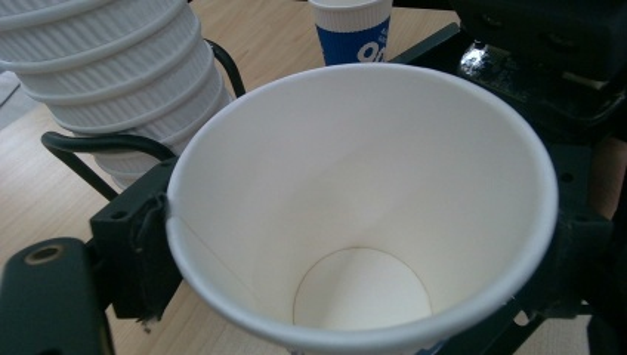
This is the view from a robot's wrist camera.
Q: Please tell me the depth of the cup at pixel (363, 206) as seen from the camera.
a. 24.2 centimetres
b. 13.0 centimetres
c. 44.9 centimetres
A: b. 13.0 centimetres
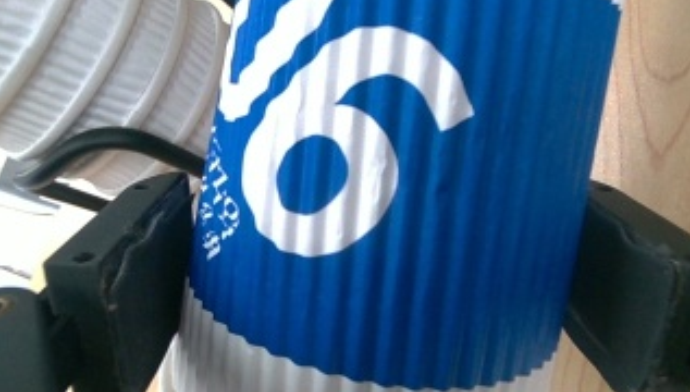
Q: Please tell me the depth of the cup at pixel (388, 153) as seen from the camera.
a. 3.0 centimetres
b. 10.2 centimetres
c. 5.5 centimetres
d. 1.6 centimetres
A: c. 5.5 centimetres
